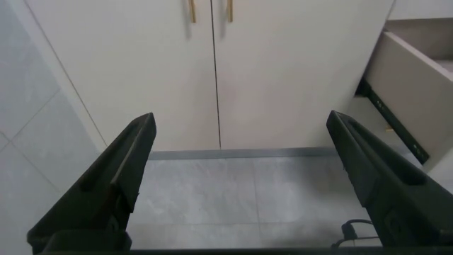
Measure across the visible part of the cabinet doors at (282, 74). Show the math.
Physical size ≈ 39.7 cm
Opposite edges: (217, 74), (362, 74)
Size in the image = 362 - 217 = 145 px
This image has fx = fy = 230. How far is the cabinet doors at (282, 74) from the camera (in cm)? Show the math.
Distance = focal length * physical size / size in the image = 230 * 39.7 / 145 = 63.0 cm
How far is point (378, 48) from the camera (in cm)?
59.0
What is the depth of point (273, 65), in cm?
60.4
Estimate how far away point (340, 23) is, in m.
0.535
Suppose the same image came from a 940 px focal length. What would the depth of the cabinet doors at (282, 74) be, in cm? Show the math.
Distance = focal length * physical size / size in the image = 940 * 39.7 / 145 = 257.4 cm
